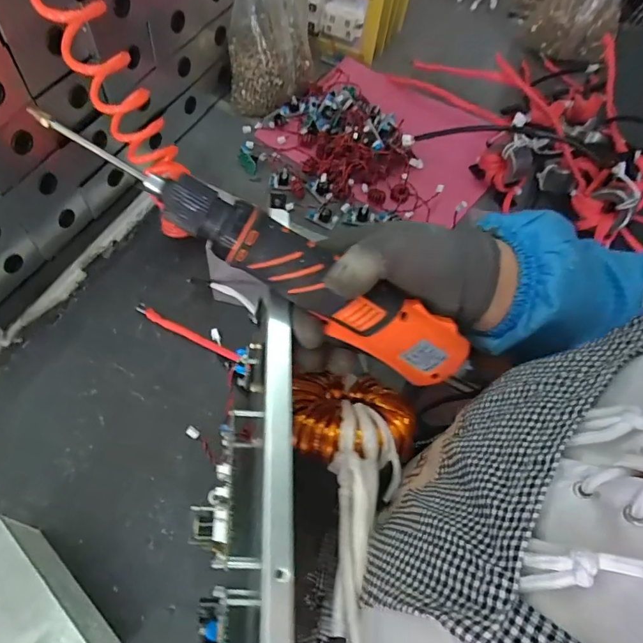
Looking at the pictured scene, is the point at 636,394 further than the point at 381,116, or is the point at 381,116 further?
the point at 381,116

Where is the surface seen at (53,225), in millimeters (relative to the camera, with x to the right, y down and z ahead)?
(-417, -148, 653)

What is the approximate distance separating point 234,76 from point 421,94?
1.247ft

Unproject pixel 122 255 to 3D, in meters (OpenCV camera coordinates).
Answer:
(-0.323, -0.106, 0.694)

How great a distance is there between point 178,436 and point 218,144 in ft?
1.780

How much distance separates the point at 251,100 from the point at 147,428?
0.659 meters

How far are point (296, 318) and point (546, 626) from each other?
0.204m

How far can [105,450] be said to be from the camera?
53.1 cm

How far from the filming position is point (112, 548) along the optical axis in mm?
478

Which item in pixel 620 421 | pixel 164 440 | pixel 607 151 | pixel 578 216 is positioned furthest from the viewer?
pixel 607 151

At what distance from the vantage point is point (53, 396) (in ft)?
1.821

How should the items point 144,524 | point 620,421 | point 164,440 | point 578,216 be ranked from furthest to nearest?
1. point 578,216
2. point 164,440
3. point 144,524
4. point 620,421

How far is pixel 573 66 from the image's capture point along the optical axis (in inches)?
43.77

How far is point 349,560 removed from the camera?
0.271 m

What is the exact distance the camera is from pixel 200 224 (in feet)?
0.916

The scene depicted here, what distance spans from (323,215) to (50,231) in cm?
43.2

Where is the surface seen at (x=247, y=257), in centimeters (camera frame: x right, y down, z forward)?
(-4.9, -4.0, 28.2)

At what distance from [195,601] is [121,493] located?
0.488 ft

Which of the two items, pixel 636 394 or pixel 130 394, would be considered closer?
pixel 636 394

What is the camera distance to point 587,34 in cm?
103.7

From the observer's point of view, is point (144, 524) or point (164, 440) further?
point (164, 440)

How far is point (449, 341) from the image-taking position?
32.7cm

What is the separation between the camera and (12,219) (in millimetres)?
593
